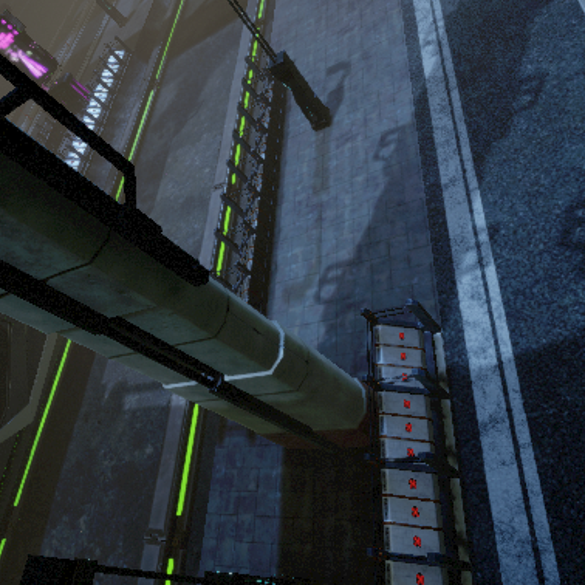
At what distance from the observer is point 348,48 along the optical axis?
49.2ft

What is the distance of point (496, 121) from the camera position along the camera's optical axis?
10.9 meters

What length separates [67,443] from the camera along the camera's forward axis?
50.5 ft

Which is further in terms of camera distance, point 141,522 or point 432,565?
point 141,522

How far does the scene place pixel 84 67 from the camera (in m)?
29.7

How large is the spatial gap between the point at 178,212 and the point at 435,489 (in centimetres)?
1307

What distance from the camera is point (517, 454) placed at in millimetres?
8107

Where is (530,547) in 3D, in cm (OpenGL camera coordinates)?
(318, -338, -759)

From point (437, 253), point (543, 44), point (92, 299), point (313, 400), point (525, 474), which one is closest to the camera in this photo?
point (92, 299)

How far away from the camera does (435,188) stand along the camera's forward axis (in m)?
11.0

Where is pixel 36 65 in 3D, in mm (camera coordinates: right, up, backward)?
(-12722, 11270, -22286)

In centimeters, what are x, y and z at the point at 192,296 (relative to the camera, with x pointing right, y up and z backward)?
(-108, -1, -526)

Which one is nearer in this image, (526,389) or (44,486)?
(526,389)

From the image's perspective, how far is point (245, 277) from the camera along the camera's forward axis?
1184 cm

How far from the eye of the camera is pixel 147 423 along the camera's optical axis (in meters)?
14.0

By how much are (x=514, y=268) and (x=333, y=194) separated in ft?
15.8

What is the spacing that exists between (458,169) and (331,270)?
3.51 metres

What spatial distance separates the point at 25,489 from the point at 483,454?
13.4 m

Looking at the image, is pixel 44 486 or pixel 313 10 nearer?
pixel 44 486

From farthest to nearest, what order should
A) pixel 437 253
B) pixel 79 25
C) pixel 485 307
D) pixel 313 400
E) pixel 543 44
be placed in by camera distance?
1. pixel 79 25
2. pixel 543 44
3. pixel 437 253
4. pixel 485 307
5. pixel 313 400

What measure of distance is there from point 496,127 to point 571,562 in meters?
7.92

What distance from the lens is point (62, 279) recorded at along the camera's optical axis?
4569 millimetres

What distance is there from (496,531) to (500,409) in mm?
1722
